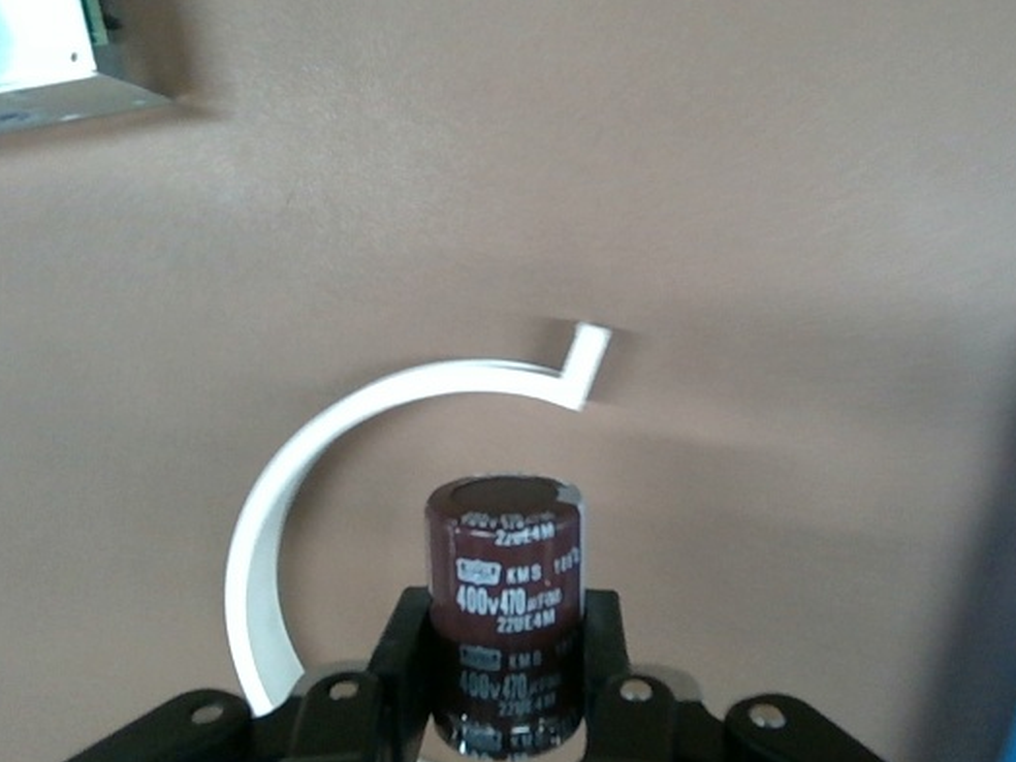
What depth does the camera see the white curved clip at?
A. 324 millimeters
B. 165 millimeters
C. 117 millimeters
D. 231 millimeters
D.
How big is the electrolytic capacitor along its longest side?
A. 30 millimeters
B. 51 millimeters
B.
What's the grasp width for the electrolytic capacitor?
A. 28 millimeters
B. 9 millimeters
C. 16 millimeters
A.
what is distance of the electrolytic capacitor to the camera
A. 64 millimeters
B. 91 millimeters
C. 129 millimeters
D. 46 millimeters
C.
